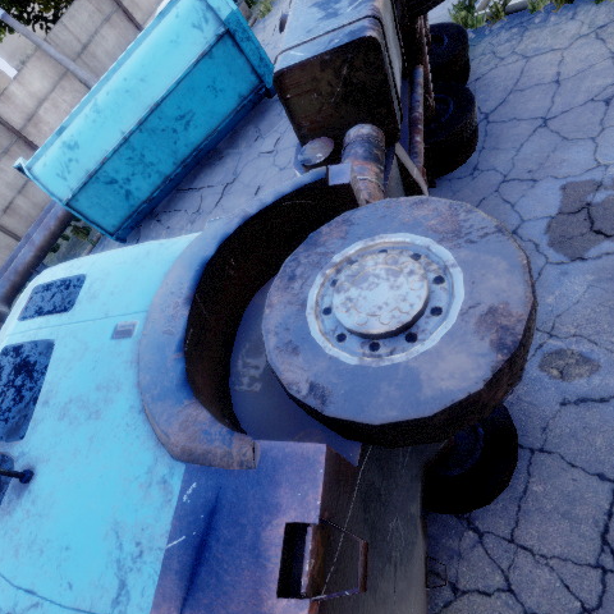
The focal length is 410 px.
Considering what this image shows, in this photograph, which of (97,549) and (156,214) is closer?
(97,549)

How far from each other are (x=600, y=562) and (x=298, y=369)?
9.95 feet

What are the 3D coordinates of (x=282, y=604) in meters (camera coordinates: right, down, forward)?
(-0.09, 1.02, 1.34)

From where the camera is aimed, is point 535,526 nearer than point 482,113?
Yes

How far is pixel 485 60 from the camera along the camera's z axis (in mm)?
6806

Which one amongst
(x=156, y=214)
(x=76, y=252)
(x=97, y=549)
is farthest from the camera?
(x=76, y=252)

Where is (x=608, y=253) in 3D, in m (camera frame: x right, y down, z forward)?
(2.98, -0.51, 4.28)

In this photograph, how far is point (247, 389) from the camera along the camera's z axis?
7.97ft

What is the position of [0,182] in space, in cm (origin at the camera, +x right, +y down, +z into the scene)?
(-1013, -409, 1324)

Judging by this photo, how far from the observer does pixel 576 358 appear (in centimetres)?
393

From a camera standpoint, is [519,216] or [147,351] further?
[519,216]

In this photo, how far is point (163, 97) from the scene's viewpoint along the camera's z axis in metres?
8.75

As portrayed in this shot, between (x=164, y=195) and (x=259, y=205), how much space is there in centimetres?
878

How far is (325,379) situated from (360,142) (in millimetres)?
2068

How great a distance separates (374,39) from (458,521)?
13.0ft

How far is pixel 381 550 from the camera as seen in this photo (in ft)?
7.33

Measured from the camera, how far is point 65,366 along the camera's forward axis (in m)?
2.46

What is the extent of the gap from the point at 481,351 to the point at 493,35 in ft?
24.2

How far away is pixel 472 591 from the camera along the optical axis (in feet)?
11.1

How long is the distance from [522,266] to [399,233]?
59cm

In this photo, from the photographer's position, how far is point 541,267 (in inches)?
180

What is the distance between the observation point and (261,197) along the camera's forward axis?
2.49 metres

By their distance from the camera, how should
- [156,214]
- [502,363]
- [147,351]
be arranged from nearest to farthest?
1. [502,363]
2. [147,351]
3. [156,214]
